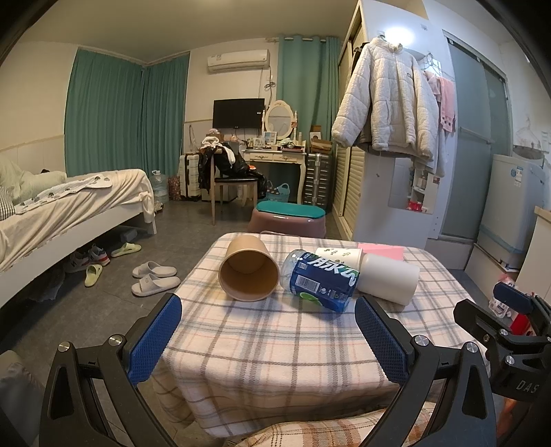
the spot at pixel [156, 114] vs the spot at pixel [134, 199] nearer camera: the spot at pixel [134, 199]
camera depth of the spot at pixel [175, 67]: 243 cm
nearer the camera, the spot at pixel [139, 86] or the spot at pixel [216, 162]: the spot at pixel [216, 162]
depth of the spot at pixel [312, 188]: 240 cm
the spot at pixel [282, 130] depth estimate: 251 cm
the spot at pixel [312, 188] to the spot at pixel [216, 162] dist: 116 cm
